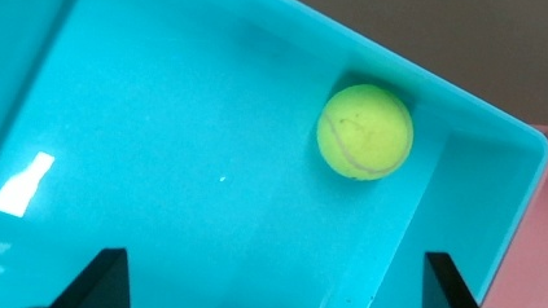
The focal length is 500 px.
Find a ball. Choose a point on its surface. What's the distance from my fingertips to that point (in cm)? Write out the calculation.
Where the fingertips would meet: at (281, 263), depth ≈ 16.4 cm
Ball: at (363, 130), depth ≈ 32.4 cm
Forward = object depth − fingertip depth = 32.4 − 16.4 = 16.0 cm
Right of the fingertips ≈ 4.3 cm
Down from the fingertips ≈ -2.8 cm
Straight-line distance = √(forward² + right² + down²) = √(16.0² + 4.3² + (-2.8)²) = 16.8 cm
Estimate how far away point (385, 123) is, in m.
0.327
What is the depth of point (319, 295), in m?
0.387
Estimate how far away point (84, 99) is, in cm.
33.8
